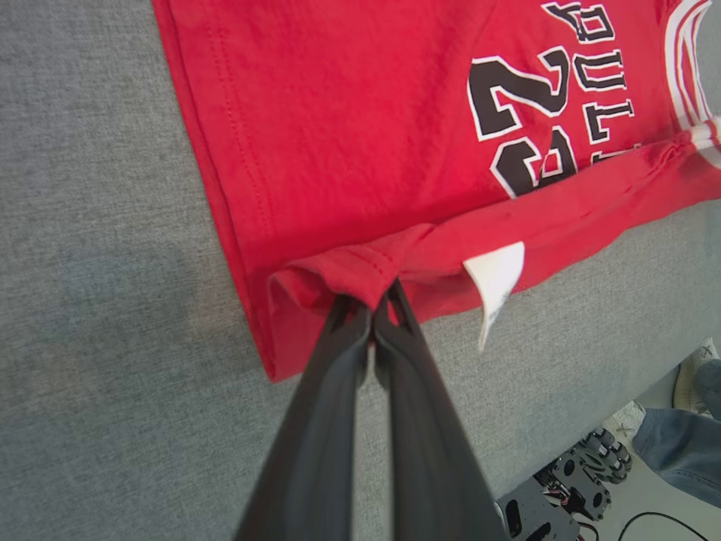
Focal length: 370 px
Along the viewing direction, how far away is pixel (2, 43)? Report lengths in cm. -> Approximately 10.9 cm.
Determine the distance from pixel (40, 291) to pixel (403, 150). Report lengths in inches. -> Close to 5.9 in.
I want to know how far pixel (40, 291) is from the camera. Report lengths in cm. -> Looks like 11.8 cm.
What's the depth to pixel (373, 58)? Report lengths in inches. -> 6.4 in or so.
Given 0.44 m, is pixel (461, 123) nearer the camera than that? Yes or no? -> Yes.
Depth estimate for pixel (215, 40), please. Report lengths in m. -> Roughly 0.135 m.
